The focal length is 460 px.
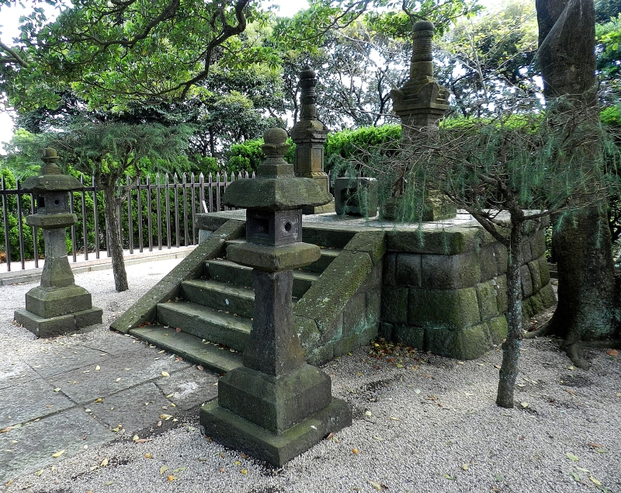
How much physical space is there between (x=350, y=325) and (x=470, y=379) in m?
1.18

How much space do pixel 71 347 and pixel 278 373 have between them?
298cm

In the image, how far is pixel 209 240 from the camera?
6184 mm

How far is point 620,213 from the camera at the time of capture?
613cm

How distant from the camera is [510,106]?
312cm

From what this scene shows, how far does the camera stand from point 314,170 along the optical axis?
7.38 m

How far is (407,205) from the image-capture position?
300cm

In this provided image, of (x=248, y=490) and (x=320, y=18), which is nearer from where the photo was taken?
(x=248, y=490)

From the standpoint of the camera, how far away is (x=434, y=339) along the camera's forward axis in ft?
15.0

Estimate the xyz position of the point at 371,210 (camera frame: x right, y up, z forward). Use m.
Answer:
(0.86, 0.51, 6.50)

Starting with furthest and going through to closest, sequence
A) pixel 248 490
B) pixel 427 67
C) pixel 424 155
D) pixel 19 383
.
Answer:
pixel 427 67, pixel 19 383, pixel 424 155, pixel 248 490

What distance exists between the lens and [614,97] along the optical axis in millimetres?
2957

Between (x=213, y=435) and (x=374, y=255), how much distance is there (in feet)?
7.68

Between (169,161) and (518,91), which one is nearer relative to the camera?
(518,91)

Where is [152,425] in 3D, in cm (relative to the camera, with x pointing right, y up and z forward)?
(-114, -128, 330)

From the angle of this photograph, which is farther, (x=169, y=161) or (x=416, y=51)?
(x=169, y=161)

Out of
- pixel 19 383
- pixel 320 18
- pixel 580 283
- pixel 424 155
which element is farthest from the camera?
pixel 320 18

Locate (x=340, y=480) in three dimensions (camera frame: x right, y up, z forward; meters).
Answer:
(0.17, -1.35, 2.66)

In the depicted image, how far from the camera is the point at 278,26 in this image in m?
7.89

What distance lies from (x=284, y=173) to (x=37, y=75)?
442 centimetres

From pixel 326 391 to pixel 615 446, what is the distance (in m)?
1.90

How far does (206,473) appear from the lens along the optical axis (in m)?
2.75

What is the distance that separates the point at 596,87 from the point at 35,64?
6.00 meters
